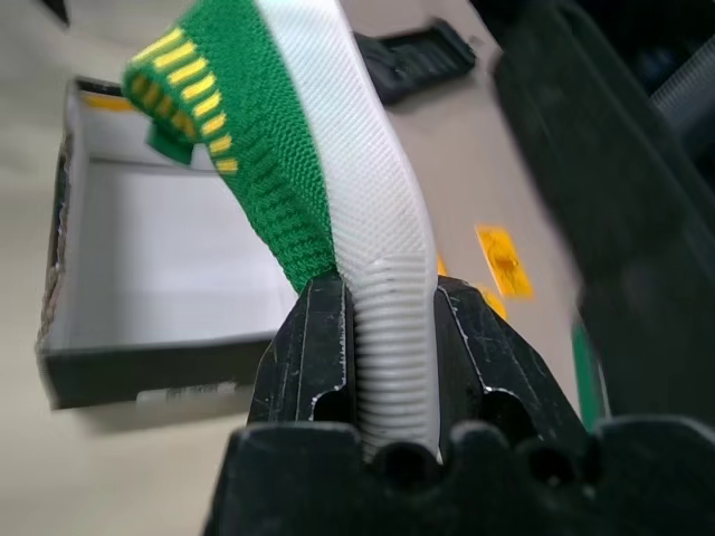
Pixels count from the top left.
Q: What is the depth separation between the point at [336, 213] and the point at [517, 127], the farther of the two? Answer in a sentence.
A: With the point at [336, 213] set to zero depth, the point at [517, 127] sits at 38.7 cm.
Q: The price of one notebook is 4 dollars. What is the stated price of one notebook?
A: 4 dollars
Q: How far from the camera would you say the point at [479, 245] is? Answer in a sentence.
A: The point at [479, 245] sits 40.6 cm from the camera.
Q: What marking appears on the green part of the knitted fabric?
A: Short yellow stripes
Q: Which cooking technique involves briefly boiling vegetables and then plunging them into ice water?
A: Blanching
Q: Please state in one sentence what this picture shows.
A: A black robotic gripper is holding a knitted fabric item above a pale surface, with an open box nearby.
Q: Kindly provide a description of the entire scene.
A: A black gripper grasps a green and white knitted item over a pale tabletop. An open box with a white interior lies to the left, while a black object and small yellow-orange items rest on the surface. A large, dark, blurred object occupies the right side of the view.
